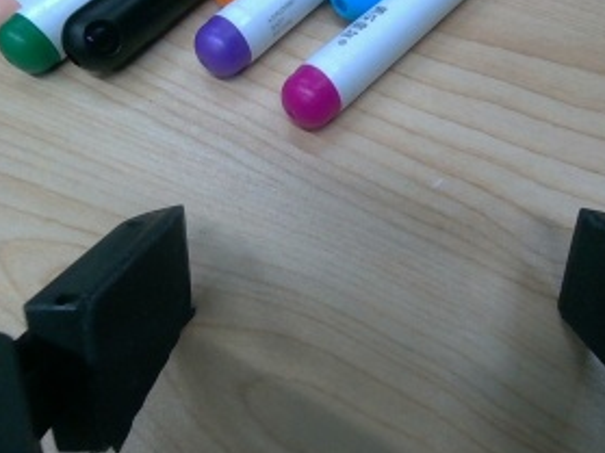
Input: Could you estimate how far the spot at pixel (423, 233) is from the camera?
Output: 0.109 m
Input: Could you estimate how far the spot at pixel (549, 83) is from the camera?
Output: 0.126 m
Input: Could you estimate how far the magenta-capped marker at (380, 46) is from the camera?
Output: 0.119 m
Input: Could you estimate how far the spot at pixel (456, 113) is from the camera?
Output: 0.123 m
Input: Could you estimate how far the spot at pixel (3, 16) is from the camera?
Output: 0.133 m
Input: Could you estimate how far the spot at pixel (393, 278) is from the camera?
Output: 0.104 m
